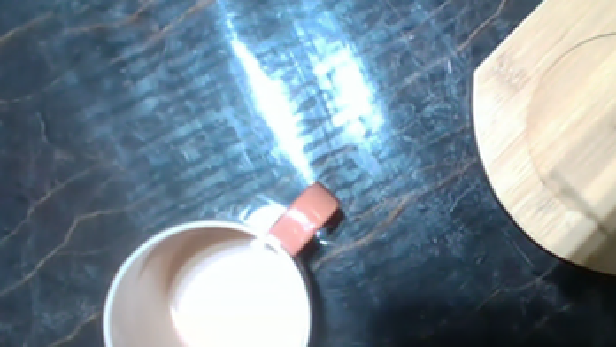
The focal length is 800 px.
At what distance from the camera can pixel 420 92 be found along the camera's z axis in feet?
1.383

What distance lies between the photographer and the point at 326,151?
1.386 feet

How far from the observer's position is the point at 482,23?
0.421 m

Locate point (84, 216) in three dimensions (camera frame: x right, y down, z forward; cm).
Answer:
(-11.7, 2.3, 42.5)

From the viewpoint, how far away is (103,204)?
16.72 inches

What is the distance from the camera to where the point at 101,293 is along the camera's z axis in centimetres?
42.4

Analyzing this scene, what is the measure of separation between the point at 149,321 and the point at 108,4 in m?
0.166

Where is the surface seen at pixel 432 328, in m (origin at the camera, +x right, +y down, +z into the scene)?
(0.066, 0.082, 0.419)

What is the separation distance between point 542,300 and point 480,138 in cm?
9.2

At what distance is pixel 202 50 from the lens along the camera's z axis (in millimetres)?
425

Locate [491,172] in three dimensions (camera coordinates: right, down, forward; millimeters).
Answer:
(96, -1, 416)

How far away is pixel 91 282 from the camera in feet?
1.391

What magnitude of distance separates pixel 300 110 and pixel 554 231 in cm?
14.7

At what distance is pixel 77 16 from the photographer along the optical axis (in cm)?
42.7

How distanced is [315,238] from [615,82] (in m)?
0.175

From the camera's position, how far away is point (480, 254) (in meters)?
0.419

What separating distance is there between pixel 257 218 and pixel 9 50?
154 mm

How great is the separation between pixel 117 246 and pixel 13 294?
0.196 feet
